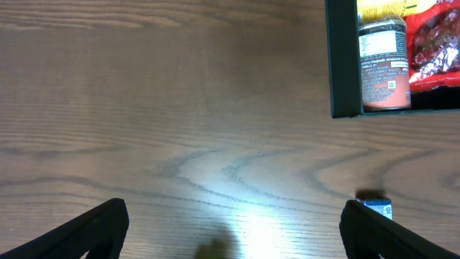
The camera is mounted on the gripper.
**What's the approach-axis offset to the can seen at (385, 86) from the fingertips? (in centimeters)**
18.9 cm

**sideways offset the can seen at (385, 86) vs gripper
(in centimeters)**
17.7 cm to the right

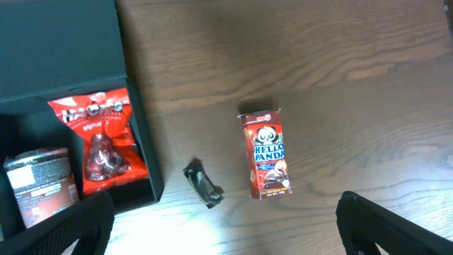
**What's the approach-axis offset to the Hello Panda box seen at (262, 124) from the fingertips? (in centimeters)**
27.2 cm

**sideways offset the Hello Panda box seen at (262, 124) vs gripper
(in centimeters)**
6.0 cm to the right

